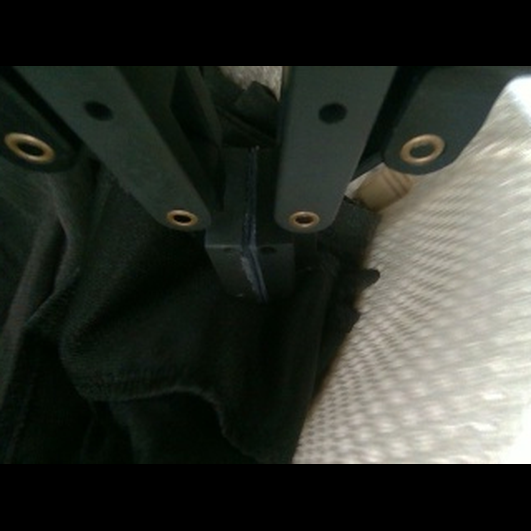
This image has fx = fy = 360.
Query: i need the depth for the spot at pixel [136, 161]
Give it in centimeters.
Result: 6.2 cm
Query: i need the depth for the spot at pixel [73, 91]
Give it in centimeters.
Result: 4.9 cm
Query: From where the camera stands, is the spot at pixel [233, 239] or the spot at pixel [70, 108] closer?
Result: the spot at pixel [70, 108]
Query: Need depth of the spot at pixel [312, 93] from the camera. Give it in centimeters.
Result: 4.9 cm
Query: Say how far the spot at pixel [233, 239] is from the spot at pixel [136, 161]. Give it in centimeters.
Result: 3.2 cm
